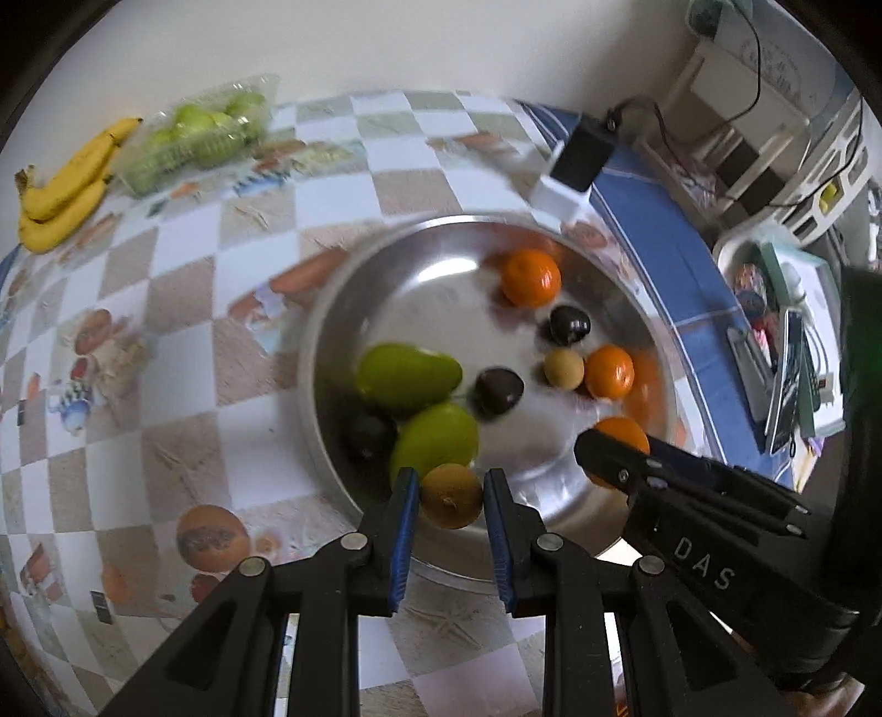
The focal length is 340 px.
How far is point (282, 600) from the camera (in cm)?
6.3
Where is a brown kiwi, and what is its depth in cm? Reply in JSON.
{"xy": [451, 494], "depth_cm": 11.9}
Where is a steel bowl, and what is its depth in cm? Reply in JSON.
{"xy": [424, 284], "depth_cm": 21.5}
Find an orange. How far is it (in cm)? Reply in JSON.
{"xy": [531, 274], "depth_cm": 19.9}
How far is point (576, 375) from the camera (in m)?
0.197
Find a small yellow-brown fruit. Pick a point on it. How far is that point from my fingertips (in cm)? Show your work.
Where the fingertips would meet: pixel (446, 476), depth ≈ 13.1 cm
Small yellow-brown fruit: pixel (565, 367), depth ≈ 19.6 cm
Forward = object depth - fingertip depth = 19.6 - 13.1 = 6.5 cm
Right of the fingertips ≈ 7.2 cm
Down from the fingertips ≈ -4.7 cm
Total distance = √(forward² + right² + down²) = √(6.5² + 7.2² + (-4.7)²) = 10.8 cm
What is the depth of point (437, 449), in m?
0.156
